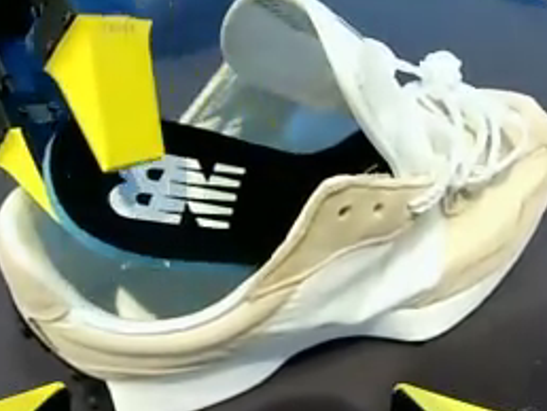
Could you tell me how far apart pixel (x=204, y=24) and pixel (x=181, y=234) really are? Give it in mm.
323 millimeters

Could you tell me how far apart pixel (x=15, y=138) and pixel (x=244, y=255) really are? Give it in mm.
86 millimeters

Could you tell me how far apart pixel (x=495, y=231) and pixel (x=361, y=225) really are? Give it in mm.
80 millimeters

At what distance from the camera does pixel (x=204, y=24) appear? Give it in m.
0.403 meters

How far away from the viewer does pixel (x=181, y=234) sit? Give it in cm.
14.0 centimeters

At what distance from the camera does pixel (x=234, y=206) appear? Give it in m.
0.150 meters

